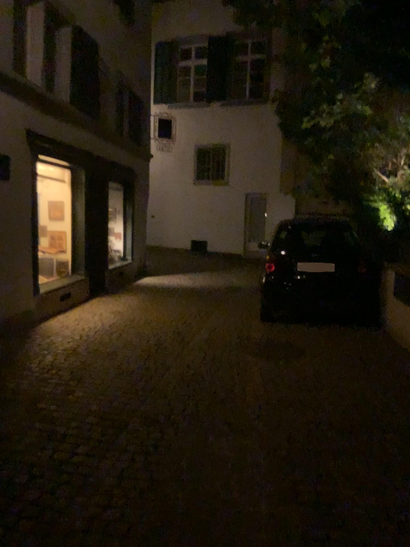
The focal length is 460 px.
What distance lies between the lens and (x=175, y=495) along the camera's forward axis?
2.50m

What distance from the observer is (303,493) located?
2537 mm

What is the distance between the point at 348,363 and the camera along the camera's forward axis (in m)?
4.70

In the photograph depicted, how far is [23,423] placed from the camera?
10.8 ft

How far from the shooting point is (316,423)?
11.3ft

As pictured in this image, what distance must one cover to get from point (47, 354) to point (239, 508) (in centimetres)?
294

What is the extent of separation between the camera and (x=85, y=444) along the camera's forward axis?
10.0 ft

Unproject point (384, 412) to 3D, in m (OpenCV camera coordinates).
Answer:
(1.42, 1.14, 3.64)

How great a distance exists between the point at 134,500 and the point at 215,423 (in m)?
1.05

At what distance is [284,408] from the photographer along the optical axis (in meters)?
3.71

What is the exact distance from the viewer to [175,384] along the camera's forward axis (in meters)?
4.21

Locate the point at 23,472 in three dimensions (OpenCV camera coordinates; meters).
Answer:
(-1.05, 1.19, 2.69)

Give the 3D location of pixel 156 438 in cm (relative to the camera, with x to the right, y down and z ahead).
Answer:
(-33, 117, 318)

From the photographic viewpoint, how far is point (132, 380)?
4.27 m
